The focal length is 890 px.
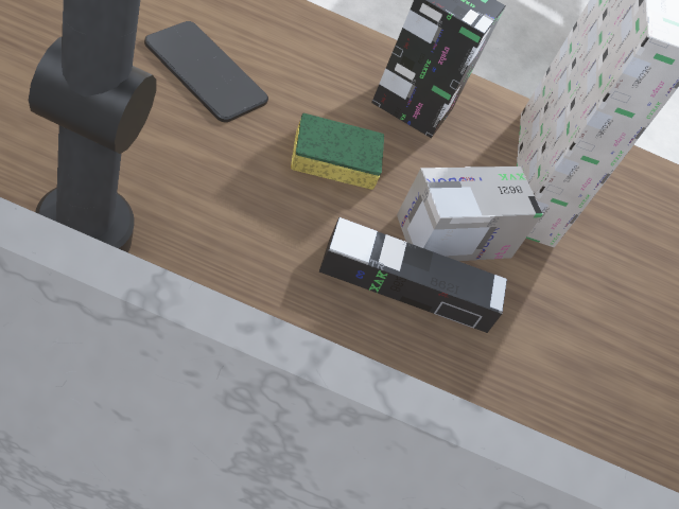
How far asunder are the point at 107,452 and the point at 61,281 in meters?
0.13

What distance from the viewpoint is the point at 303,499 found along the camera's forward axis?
402 mm

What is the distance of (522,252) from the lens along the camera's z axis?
3.195ft

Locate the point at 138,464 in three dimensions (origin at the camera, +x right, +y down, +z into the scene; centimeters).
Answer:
(-9.7, 10.2, 43.0)

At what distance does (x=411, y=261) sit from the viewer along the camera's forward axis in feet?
2.86

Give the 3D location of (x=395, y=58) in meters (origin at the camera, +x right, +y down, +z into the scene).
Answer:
(0.062, -0.219, 0.993)

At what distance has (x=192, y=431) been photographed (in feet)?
1.27

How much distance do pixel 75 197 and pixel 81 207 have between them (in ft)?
0.04

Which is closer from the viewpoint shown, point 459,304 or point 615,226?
point 459,304

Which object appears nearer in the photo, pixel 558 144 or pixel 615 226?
pixel 558 144

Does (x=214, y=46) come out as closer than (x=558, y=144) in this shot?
No

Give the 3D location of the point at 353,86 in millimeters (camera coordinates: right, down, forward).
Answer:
(17, -201, 1060)

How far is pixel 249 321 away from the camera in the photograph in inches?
13.22

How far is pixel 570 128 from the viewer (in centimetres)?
89.7

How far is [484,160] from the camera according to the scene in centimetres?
104.5

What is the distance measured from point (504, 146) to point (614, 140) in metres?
0.22

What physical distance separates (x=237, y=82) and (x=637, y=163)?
0.51m

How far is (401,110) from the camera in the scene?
3.399 ft

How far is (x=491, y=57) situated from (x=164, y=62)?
157.4 cm

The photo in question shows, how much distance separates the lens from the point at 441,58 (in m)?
0.96

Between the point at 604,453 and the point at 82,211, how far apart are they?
53.2 centimetres
